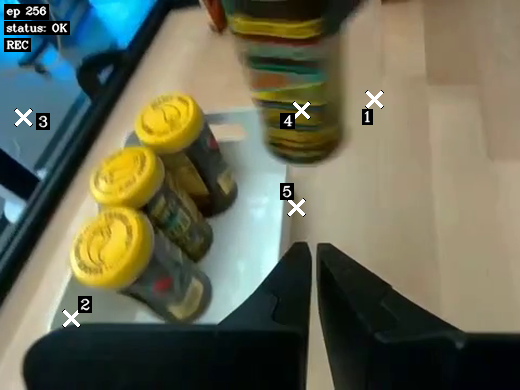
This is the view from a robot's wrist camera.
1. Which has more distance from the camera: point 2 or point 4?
Point 2.
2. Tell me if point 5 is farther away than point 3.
No.
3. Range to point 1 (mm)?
Approx. 369 mm.
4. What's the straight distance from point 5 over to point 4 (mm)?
Approx. 170 mm.
